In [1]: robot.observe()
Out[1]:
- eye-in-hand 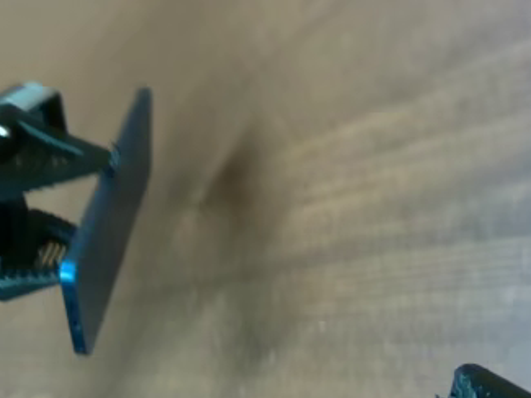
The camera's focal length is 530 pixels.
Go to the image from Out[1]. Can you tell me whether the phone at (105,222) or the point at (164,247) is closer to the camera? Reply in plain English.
Going with the phone at (105,222).

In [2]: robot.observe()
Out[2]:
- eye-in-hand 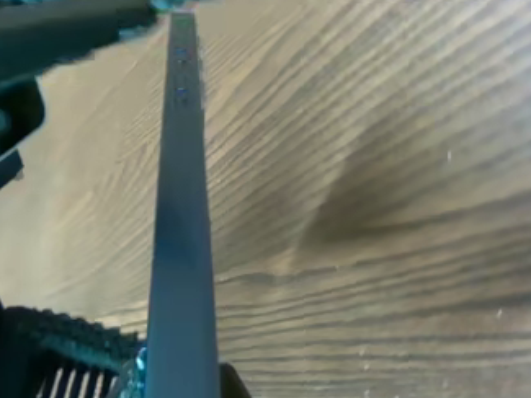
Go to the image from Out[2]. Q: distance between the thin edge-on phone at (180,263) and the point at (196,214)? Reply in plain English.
Just about 0.9 cm.

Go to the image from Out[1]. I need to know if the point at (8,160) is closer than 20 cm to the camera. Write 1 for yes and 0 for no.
0

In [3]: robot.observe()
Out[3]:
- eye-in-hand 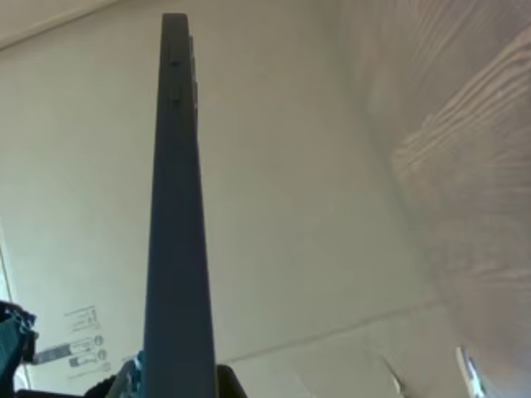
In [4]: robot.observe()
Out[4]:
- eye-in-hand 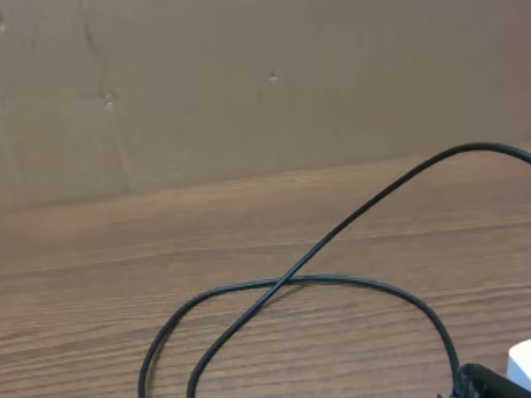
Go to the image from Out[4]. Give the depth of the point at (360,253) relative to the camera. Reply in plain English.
About 47.1 cm from the camera.

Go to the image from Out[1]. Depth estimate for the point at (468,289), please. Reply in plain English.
Roughly 24.7 cm.

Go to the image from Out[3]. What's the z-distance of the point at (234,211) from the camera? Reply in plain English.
I'd say 86.5 cm.

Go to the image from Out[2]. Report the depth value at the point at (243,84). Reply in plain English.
Estimated at 31.0 cm.

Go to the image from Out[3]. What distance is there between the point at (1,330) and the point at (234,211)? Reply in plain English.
Close to 64.9 cm.

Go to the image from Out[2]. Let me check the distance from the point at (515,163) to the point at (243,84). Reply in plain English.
That's roughly 16.9 cm.

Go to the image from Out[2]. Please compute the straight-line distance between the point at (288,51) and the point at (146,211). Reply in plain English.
Looks like 16.0 cm.

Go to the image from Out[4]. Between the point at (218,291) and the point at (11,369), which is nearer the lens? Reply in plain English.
The point at (11,369) sits closer.

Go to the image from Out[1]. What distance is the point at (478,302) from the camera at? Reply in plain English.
The point at (478,302) sits about 24.2 cm away.

